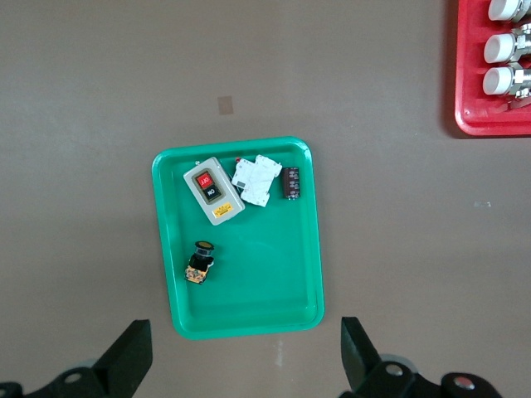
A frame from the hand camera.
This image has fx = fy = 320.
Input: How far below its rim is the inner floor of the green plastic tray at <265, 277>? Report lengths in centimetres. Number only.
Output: 2.7
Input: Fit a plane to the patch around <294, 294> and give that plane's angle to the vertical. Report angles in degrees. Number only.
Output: 89
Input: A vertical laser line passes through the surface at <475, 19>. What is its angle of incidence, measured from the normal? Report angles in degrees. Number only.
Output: 5
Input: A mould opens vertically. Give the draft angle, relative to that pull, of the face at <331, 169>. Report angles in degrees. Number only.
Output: 90
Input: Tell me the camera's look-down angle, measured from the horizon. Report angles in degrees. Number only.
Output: 83
